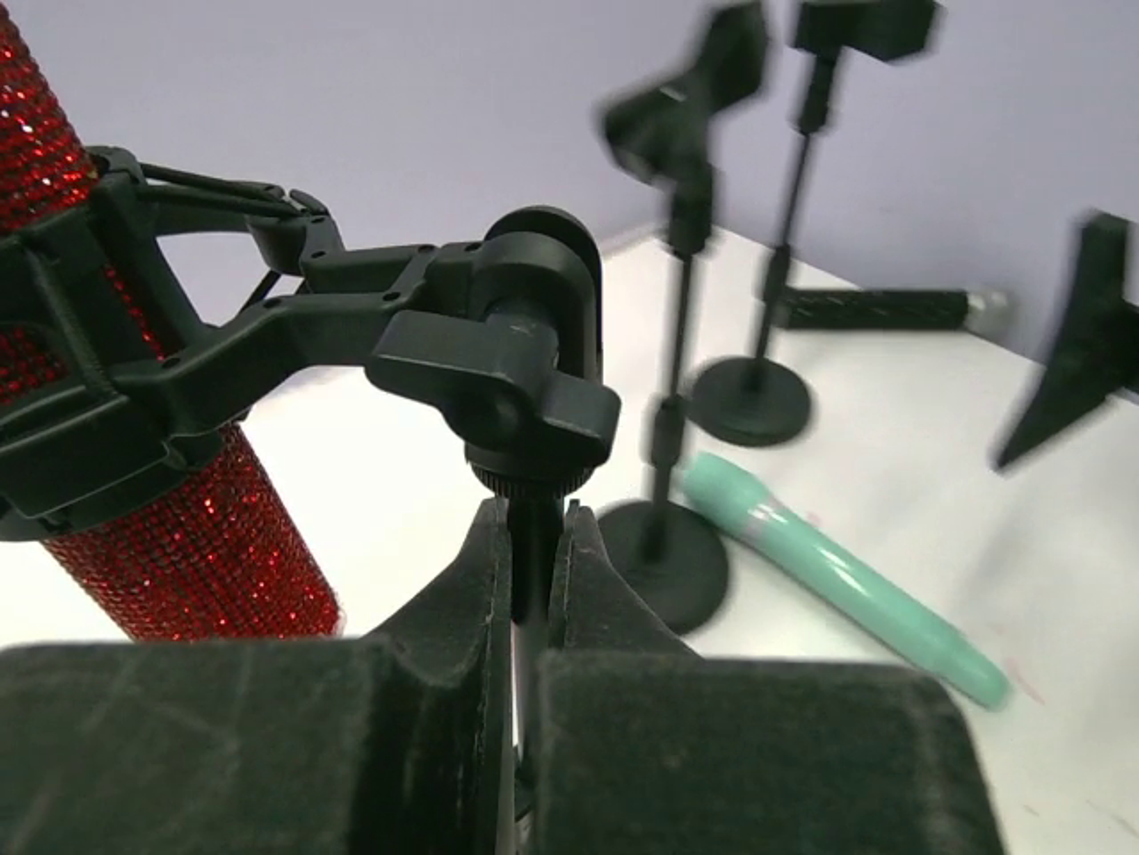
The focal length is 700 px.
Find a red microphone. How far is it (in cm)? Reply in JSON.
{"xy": [210, 561], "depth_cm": 19.1}
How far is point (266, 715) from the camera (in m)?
0.032
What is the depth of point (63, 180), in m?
0.144
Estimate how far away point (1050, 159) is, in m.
0.611
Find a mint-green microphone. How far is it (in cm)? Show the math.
Pixel: (721, 490)
Edges: (831, 603), (861, 562)
Span in pixels = sqrt((861 - 831)^2 + (603 - 562)^2) = 51 px
Physical span ≈ 3.3 cm
Depth = focal length * physical span / span in pixels = 700 * 3.3 / 51 = 45.3 cm
